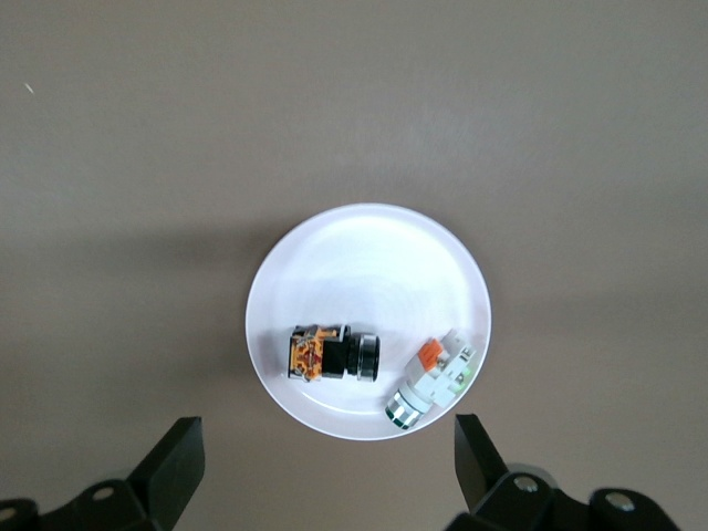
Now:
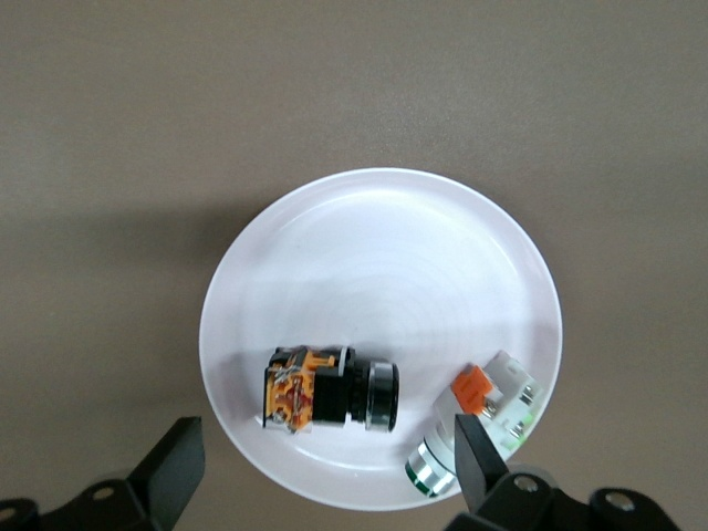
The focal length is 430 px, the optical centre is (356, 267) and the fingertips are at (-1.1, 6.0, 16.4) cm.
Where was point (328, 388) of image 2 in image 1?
[332, 350]
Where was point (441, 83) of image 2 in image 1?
[409, 146]
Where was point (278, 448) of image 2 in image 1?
[296, 396]
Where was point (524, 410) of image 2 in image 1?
[464, 366]
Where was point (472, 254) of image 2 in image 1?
[431, 262]
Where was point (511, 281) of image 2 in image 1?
[458, 281]
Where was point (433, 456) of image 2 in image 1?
[404, 400]
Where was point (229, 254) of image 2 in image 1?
[266, 261]
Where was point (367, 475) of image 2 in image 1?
[359, 415]
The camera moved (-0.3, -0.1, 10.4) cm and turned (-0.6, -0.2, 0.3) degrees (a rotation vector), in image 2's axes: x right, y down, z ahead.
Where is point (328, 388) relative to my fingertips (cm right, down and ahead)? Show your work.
Match in image 1: (332, 350)
Lens distortion: small
Without the rotation = (332, 350) rotated by (0.6, 0.2, -0.3) degrees = (334, 345)
Shift in y = 345 − 388 = -43 px
Pixels from centre = 345 − 267 = 78 px
Depth = (focal length × move down − pixels from centre × move ahead) / shift = (430 × (-0.1) − 78 × 10.4) / (-43) = (-43 − 811.2) / (-43) = -854.2 / (-43) = 19.9 cm
Right of the camera = (x − centre x) × depth / focal length = (328 − 356) × 19.9 / 430 = -1.3 cm
Down from the camera = (y − centre y) × depth / focal length = (388 − 267) × 19.9 / 430 = 5.6 cm
From the fingertips = (right, down, depth) − fingertips = (-1.3, 5.6, 19.9) − (-1.1, 6.0, 16.4) = (-0.2, -0.4, 3.5) cm
Between the fingers? no
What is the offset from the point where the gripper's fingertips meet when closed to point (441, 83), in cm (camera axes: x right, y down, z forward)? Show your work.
Match in image 1: (409, 146)
Lens distortion: small
Without the rotation = (409, 146) rotated by (0.6, 0.2, -0.3) degrees = (410, 141)
Shift in y = 141 − 83 = 58 px
Pixels from centre = 141 − 267 = -126 px
Depth = (focal length × move down − pixels from centre × move ahead) / shift = (430 × (-0.1) − (-126) × 10.4) / 58 = (-43 − (-1310.4)) / 58 = 1267.4 / 58 = 21.9 cm
Right of the camera = (x − centre x) × depth / focal length = (441 − 356) × 21.9 / 430 = 4.3 cm
Down from the camera = (y − centre y) × depth / focal length = (83 − 267) × 21.9 / 430 = -9.4 cm
From the fingertips = (right, down, depth) − fingertips = (4.3, -9.4, 21.9) − (-1.1, 6.0, 16.4) = (5.4, -15.4, 5.5) cm
Between the fingers? no
